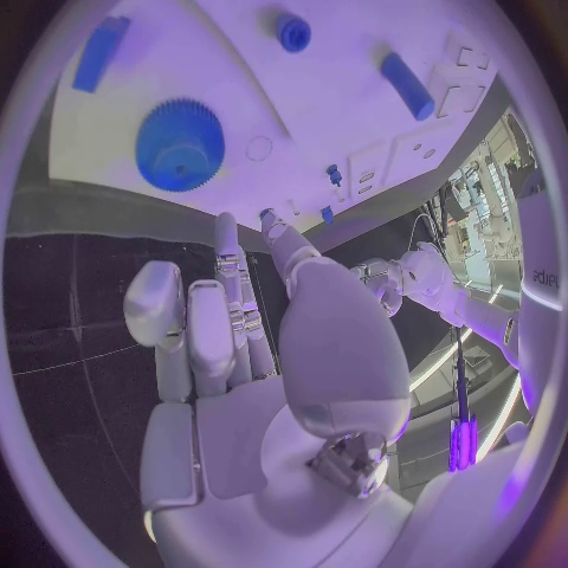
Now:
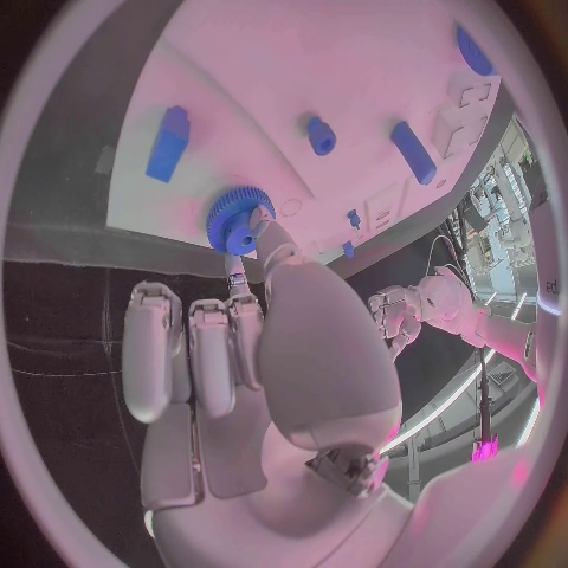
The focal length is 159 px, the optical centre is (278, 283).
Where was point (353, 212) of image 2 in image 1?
[333, 167]
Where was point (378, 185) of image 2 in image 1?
[363, 136]
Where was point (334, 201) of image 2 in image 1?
[312, 147]
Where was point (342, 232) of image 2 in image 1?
[321, 193]
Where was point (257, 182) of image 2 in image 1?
[215, 107]
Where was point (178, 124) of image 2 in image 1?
moved
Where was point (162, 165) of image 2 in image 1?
moved
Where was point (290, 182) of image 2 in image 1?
[257, 112]
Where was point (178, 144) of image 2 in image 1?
moved
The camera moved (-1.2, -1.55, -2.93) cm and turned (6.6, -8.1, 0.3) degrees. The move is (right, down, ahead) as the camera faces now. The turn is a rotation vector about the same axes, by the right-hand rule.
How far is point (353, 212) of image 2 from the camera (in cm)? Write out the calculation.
Same point in image 1: (333, 167)
Lens distortion: too large to triangulate
Depth ≈ 19.5 cm
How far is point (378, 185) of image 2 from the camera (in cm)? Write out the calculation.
Same point in image 1: (363, 136)
Lens distortion: too large to triangulate
Depth ≈ 15.4 cm
